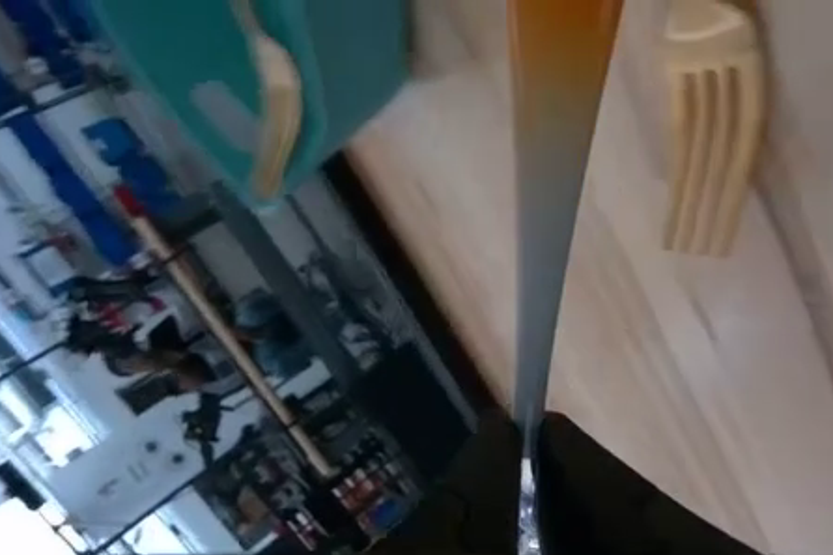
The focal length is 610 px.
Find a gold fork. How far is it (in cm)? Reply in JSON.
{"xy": [710, 34], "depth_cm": 13.8}
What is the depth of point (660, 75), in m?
0.156
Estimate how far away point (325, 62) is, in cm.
19.7
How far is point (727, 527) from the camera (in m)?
0.261
